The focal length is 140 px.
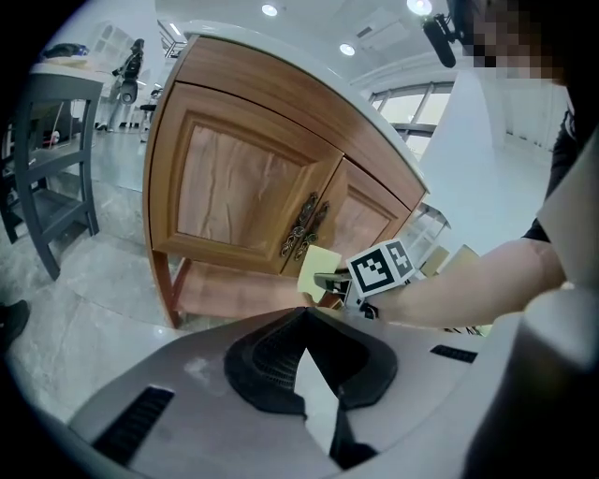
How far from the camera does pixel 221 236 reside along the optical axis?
23.8 cm

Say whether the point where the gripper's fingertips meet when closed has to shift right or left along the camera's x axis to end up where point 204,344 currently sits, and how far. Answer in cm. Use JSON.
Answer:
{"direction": "left", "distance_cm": 5.3}

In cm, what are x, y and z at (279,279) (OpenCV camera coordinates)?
(-10.4, 19.3, 62.9)

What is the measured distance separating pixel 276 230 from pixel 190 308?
16.35 inches

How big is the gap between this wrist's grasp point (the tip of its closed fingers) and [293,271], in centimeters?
22.5

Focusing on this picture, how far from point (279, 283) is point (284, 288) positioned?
0.109 feet

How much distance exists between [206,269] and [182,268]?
0.094m

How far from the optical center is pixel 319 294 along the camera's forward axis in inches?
13.11

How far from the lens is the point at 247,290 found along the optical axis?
51.7 centimetres

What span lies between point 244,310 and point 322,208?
44.7 cm

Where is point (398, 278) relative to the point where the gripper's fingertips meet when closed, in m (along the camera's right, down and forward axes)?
(0.122, 0.002, 0.056)

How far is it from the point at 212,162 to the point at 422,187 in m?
0.461

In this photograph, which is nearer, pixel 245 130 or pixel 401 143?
pixel 245 130

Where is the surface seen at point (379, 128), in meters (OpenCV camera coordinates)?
(0.132, -0.186, 0.188)

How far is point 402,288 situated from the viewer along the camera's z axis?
180 millimetres

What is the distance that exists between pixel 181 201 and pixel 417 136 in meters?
4.266

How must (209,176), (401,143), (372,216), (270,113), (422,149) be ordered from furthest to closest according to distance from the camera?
(422,149) → (372,216) → (401,143) → (209,176) → (270,113)

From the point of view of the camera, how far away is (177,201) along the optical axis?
17.9cm

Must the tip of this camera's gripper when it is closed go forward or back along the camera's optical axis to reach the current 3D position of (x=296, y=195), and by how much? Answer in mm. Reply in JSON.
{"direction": "forward", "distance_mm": 120}

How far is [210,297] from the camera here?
427mm

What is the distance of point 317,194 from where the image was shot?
0.236m

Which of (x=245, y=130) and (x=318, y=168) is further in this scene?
(x=318, y=168)

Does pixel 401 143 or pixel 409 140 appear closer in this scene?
pixel 401 143

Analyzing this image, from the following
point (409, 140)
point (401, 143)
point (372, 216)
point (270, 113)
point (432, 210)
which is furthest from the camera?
point (409, 140)

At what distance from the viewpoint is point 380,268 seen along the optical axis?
0.182 meters

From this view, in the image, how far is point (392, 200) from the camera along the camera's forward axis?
0.293m

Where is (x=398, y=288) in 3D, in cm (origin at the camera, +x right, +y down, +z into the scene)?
(14.6, 7.8, 18.4)
